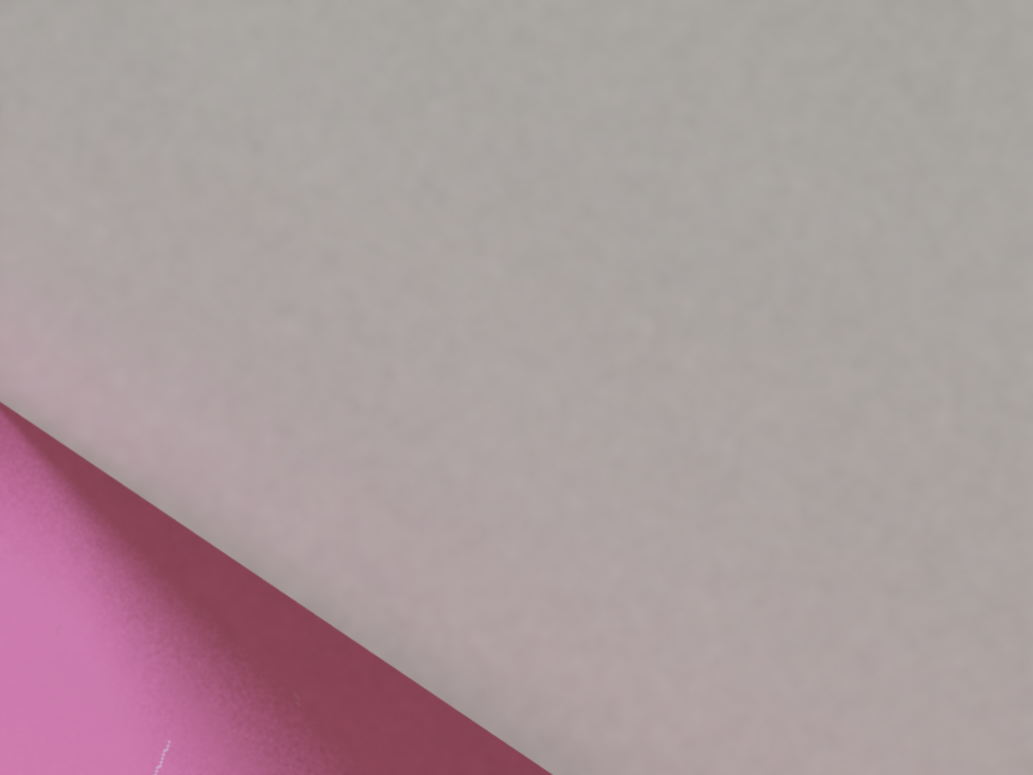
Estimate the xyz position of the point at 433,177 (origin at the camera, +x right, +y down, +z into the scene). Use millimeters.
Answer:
(-10, -24, 290)

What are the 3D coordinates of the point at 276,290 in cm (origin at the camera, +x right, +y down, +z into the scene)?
(-3.2, -1.3, 33.6)

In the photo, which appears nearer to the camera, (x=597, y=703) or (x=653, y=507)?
(x=653, y=507)

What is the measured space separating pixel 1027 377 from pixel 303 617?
0.19 metres

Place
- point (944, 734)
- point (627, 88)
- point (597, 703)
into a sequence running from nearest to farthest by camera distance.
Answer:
point (627, 88) → point (944, 734) → point (597, 703)

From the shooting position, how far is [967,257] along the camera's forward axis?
0.784 ft

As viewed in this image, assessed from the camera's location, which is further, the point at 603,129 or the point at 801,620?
the point at 801,620

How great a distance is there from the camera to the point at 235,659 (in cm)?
40.7

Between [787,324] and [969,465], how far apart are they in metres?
0.02

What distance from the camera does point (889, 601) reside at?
29.4 cm

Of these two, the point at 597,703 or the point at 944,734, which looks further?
the point at 597,703

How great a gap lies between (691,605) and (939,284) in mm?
92

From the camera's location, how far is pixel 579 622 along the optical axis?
35.1cm

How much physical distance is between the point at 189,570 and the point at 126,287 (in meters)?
0.07

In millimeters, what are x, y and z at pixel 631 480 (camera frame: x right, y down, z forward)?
(14, 12, 312)

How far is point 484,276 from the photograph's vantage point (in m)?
0.30

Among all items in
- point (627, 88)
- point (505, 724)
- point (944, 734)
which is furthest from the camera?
point (505, 724)

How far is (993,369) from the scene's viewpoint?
0.25m

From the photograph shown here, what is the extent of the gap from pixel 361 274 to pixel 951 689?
9.0cm

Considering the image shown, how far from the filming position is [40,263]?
380 mm

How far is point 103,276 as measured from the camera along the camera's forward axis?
0.37m

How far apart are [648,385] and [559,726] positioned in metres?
0.10

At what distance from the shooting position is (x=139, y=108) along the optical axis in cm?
32.3
